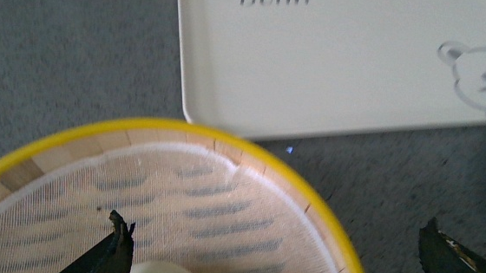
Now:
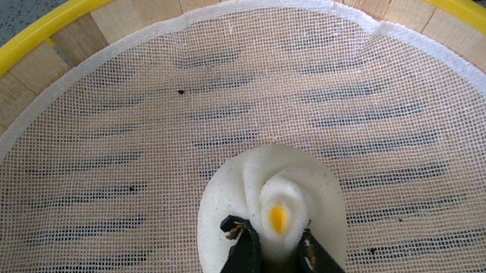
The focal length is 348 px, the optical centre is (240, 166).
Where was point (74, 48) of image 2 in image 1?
[16, 179]
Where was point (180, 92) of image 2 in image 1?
[98, 208]
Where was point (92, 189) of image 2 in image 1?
out of view
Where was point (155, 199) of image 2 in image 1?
out of view
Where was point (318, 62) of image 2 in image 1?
[201, 188]
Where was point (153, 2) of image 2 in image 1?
[79, 148]
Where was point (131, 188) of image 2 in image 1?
out of view
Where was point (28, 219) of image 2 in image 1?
out of view
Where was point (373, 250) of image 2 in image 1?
out of view
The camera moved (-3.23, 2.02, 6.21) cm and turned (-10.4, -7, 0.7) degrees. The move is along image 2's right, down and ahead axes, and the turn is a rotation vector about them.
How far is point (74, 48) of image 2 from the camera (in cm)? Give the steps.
In image 1: (16, 179)
Lens distortion: small
With the camera's turn undone = (16, 179) rotated by (10.4, 7, -0.7) degrees = (70, 119)
Shift in y = 119 - 48 = 71 px
Pixels from centre = 119 - 166 = -47 px
Depth = (focal length * move down - pixels from centre * move ahead) / shift = (348 * 2.02 - (-47) * 6.21) / 71 = (702.96 - (-291.87)) / 71 = 994.83 / 71 = 14.0 cm
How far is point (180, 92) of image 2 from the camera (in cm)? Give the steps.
In image 1: (98, 208)
Lens distortion: small
With the camera's turn undone = (98, 208) rotated by (10.4, 7, -0.7) degrees = (146, 146)
Shift in y = 146 - 92 = 54 px
Pixels from centre = 146 - 166 = -20 px
Depth = (focal length * move down - pixels from centre * move ahead) / shift = (348 * 2.02 - (-20) * 6.21) / 54 = (702.96 - (-124.2)) / 54 = 827.16 / 54 = 15.3 cm
